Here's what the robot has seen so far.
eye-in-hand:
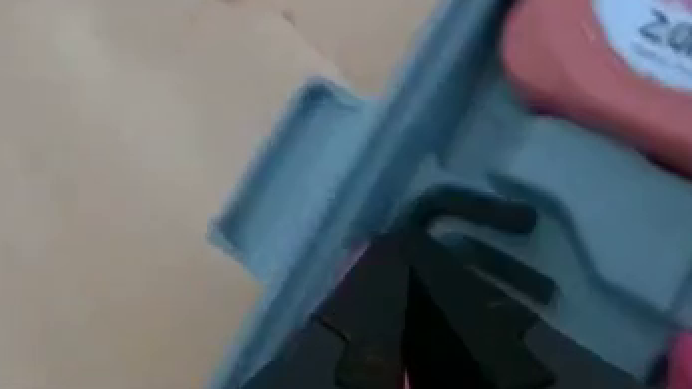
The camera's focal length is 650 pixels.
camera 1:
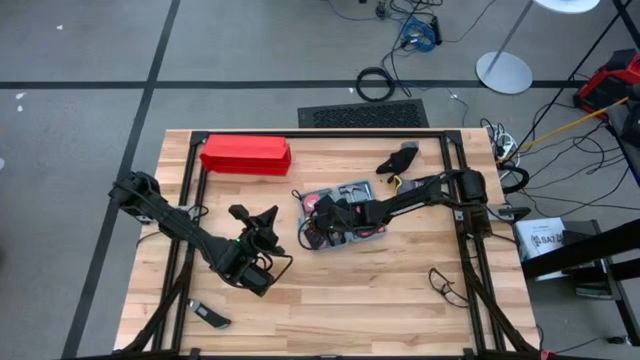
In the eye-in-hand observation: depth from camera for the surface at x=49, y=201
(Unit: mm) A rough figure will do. That's 182 mm.
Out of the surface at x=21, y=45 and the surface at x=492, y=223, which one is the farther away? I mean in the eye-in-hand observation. I think the surface at x=21, y=45.
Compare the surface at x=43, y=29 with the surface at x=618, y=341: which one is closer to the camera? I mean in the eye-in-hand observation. It looks like the surface at x=618, y=341 is nearer.
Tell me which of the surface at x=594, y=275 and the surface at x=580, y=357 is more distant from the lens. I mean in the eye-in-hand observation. the surface at x=594, y=275
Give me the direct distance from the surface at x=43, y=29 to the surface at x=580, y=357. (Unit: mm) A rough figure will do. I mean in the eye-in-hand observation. approx 195 mm
